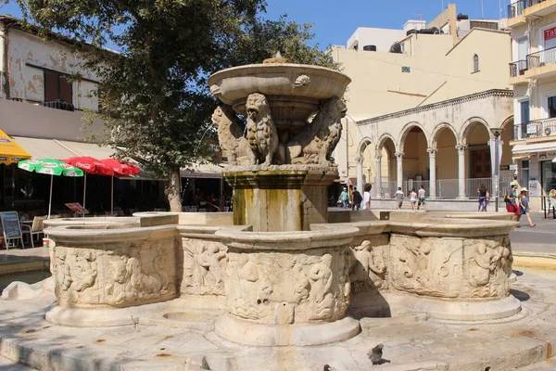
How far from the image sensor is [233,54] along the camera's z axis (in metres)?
15.7

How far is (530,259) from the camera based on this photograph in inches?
384

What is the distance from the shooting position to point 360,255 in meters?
5.42

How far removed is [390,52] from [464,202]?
1795 centimetres

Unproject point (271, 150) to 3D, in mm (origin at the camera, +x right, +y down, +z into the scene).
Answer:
(-71, -412, 5965)

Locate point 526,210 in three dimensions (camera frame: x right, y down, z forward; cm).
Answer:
(879, 87, 1778)

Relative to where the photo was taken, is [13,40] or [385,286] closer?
[385,286]

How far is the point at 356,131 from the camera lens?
39844 millimetres

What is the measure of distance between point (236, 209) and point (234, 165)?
597mm

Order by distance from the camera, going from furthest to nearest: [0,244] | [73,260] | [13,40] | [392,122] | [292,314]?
[392,122] → [13,40] → [0,244] → [73,260] → [292,314]

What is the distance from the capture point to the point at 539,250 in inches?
434

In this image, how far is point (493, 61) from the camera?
107 ft

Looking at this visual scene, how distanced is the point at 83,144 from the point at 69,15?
238 inches

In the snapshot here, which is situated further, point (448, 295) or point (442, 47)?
point (442, 47)

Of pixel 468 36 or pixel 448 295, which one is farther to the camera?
pixel 468 36

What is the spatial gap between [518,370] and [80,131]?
719 inches

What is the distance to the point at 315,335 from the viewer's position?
4.14 m

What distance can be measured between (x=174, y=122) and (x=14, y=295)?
29.7 feet

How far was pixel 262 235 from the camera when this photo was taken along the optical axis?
4168 millimetres

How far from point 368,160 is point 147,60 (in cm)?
2936

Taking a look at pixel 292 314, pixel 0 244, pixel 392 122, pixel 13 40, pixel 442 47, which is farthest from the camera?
pixel 442 47

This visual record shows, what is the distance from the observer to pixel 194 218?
7199 mm

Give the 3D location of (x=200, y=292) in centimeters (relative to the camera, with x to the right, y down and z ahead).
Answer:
(-86, 119, 559)
